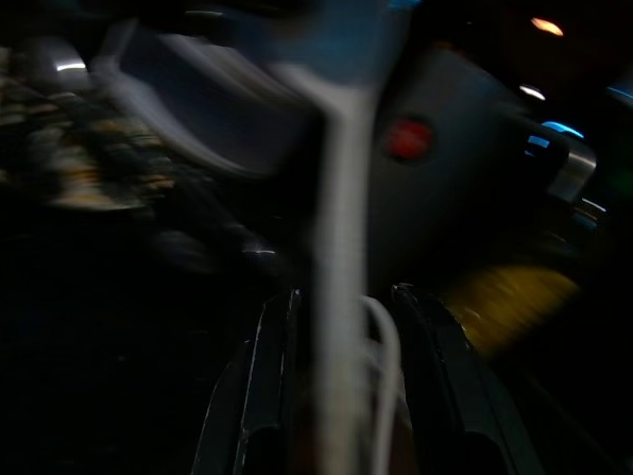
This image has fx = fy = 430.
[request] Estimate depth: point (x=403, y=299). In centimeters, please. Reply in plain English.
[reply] Point (x=403, y=299) appears at a camera distance of 10.0 centimeters.
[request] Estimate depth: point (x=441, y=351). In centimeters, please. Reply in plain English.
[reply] Point (x=441, y=351) appears at a camera distance of 8.1 centimeters.
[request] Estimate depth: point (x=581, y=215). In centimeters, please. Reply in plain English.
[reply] Point (x=581, y=215) appears at a camera distance of 39.0 centimeters.
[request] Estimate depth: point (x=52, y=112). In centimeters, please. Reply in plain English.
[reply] Point (x=52, y=112) appears at a camera distance of 33.6 centimeters.
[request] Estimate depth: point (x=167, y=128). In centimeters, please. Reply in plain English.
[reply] Point (x=167, y=128) appears at a camera distance of 43.9 centimeters.
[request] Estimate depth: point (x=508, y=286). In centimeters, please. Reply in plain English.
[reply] Point (x=508, y=286) appears at a camera distance of 42.9 centimeters.
